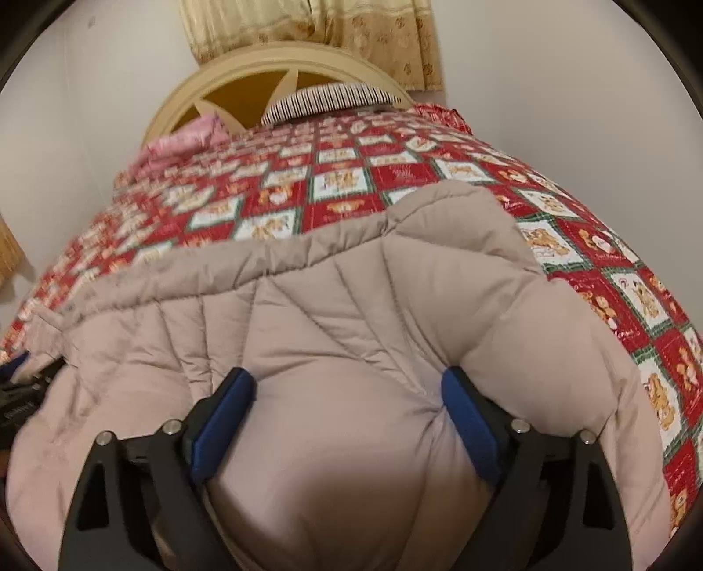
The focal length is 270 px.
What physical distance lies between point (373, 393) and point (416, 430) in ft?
0.076

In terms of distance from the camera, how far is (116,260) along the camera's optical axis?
329 mm

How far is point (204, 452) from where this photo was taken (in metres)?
0.067

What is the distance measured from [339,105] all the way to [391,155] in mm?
836

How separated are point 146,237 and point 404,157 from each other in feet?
1.555

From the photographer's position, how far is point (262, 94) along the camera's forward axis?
118.0cm

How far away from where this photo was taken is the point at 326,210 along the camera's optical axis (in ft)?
0.992

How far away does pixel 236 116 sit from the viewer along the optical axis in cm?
125.0

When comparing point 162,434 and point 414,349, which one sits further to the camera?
point 414,349

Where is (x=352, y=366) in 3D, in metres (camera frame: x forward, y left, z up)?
(0.115, -0.004, -0.029)

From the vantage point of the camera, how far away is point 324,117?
40.72 inches

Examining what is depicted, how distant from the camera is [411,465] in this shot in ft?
0.261

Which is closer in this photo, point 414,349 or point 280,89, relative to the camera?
point 414,349

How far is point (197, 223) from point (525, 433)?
1.398 feet

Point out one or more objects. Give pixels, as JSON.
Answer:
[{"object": "jacket", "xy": [351, 286]}]

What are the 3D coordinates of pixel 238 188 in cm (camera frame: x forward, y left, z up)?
(43.2, 18.8, 20.0)

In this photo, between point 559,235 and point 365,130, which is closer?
point 559,235

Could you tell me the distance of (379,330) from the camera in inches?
5.15
